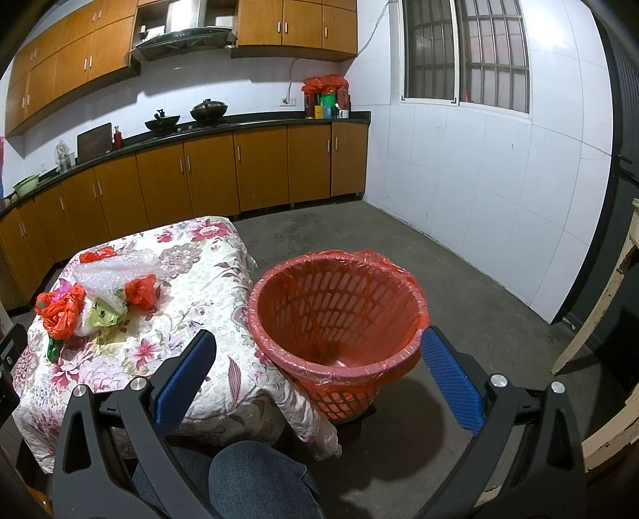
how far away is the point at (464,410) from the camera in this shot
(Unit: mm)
64 millimetres from the camera.
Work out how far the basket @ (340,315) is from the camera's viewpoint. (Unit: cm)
It's roughly 53.7 centimetres from the lens.
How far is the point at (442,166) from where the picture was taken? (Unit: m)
Approximately 1.402 metres.
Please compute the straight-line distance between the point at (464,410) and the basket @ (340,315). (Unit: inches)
Around 18.9 inches, point to point.
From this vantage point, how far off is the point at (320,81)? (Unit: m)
Maybe 1.922 metres.
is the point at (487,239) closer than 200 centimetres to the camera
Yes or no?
yes
